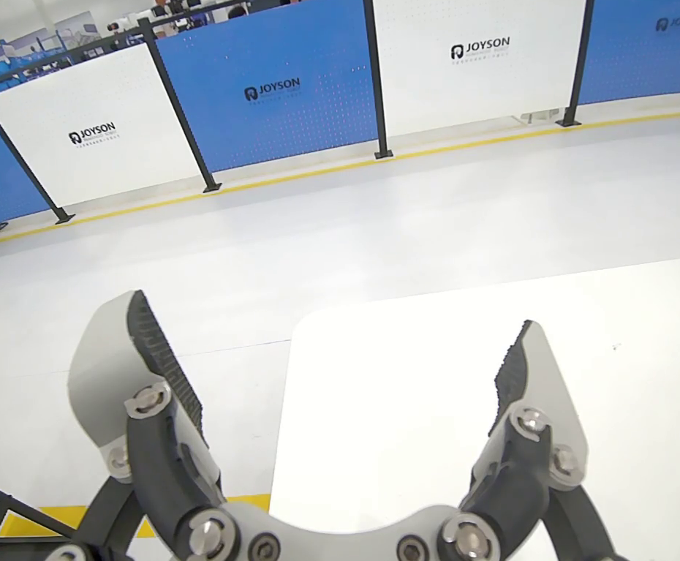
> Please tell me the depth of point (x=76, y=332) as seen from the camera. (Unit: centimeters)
I'd estimate 172.9 cm.
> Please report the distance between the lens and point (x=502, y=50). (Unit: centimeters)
Approximately 245.6 cm.
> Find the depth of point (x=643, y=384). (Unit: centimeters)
Approximately 34.3 cm.
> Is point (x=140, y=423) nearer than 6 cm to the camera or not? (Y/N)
N
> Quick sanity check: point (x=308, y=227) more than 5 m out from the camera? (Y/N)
N
